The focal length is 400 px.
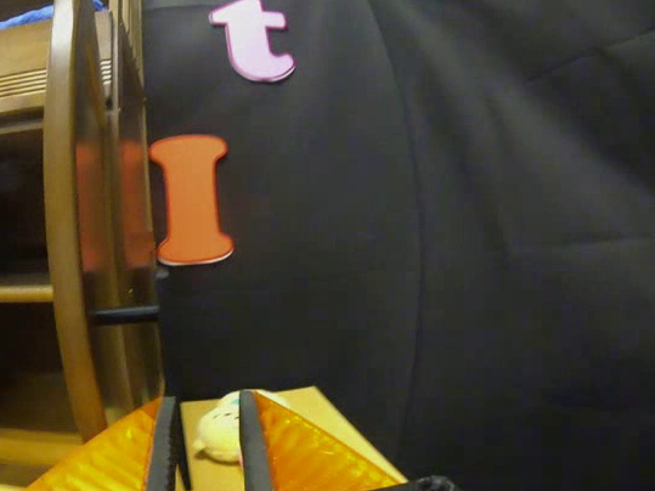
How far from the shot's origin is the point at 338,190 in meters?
0.956

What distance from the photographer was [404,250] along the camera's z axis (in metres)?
1.006

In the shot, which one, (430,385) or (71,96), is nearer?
(71,96)

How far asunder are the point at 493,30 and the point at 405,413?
1.120 m

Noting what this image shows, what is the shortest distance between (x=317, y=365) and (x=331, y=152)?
60.1 centimetres

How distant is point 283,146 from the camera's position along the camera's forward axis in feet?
2.982

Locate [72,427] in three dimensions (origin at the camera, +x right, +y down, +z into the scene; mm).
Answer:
(-384, 354, 473)

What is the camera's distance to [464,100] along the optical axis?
872 mm

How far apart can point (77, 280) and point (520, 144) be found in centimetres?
86.8

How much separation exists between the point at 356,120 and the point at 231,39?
0.403m

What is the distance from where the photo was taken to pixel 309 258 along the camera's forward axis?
93.6cm

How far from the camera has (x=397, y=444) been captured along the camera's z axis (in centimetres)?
100.2

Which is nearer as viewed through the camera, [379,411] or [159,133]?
[159,133]

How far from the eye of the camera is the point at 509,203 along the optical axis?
2.640ft

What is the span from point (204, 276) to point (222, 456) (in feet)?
1.505

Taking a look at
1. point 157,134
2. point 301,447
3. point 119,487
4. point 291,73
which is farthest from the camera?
point 291,73

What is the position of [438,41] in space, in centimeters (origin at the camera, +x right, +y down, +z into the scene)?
(34.9, -59.4, 90.2)

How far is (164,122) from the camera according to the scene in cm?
80.3

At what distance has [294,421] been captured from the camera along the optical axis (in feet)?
0.407

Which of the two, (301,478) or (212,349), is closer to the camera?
(301,478)

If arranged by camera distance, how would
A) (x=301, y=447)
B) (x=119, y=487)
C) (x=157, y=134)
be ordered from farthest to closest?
(x=157, y=134) → (x=301, y=447) → (x=119, y=487)

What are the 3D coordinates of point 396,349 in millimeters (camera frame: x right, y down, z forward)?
(198, 305, 1001)

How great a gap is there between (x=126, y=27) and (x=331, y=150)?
58.6 cm
